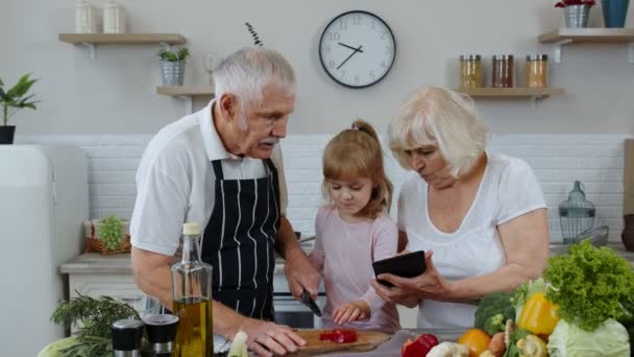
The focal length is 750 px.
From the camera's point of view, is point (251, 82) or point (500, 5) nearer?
point (251, 82)

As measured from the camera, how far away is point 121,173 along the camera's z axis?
14.4 feet

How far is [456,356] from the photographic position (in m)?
1.55

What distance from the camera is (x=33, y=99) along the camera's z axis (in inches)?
171

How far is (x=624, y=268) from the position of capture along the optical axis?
1415 mm

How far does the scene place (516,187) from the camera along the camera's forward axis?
2.21 meters

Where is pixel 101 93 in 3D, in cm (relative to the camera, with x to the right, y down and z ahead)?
(-126, -50, 438)

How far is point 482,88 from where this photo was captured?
416 cm

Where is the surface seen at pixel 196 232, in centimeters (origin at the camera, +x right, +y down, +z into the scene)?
(-24, 11, 152)

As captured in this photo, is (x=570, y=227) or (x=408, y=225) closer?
(x=408, y=225)

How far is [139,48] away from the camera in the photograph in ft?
14.3

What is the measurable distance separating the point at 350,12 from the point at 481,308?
2857mm

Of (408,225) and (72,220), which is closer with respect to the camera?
(408,225)

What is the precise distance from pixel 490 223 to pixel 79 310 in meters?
1.24

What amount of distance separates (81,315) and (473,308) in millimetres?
1203

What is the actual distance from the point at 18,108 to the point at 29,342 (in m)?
1.34

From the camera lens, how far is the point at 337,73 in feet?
14.2

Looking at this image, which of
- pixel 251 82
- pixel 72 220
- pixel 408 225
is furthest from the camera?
pixel 72 220

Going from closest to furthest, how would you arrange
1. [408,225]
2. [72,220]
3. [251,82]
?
[251,82]
[408,225]
[72,220]

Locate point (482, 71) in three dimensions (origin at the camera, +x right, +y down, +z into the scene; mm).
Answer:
(954, -617, 4328)

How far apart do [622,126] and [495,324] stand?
3.17 meters

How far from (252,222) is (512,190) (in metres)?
0.78

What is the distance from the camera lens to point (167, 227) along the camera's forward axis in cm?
204
